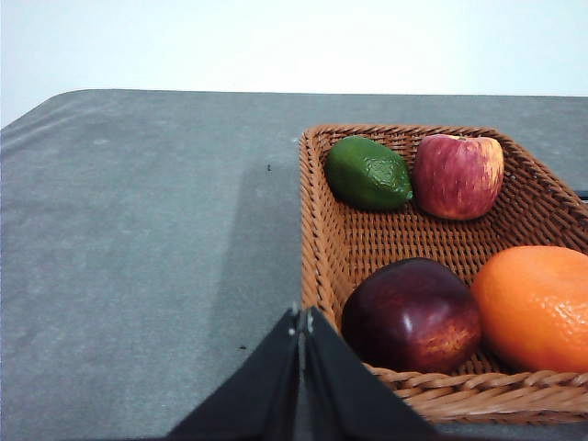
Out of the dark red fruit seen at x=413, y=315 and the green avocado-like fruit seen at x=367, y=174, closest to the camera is the dark red fruit.
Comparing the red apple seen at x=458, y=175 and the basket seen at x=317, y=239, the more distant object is the red apple.
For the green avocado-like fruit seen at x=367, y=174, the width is 2.3 in.
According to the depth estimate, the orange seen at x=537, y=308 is 8.0 in from the camera.
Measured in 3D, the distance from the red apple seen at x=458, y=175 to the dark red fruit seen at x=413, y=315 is 6.5 in.
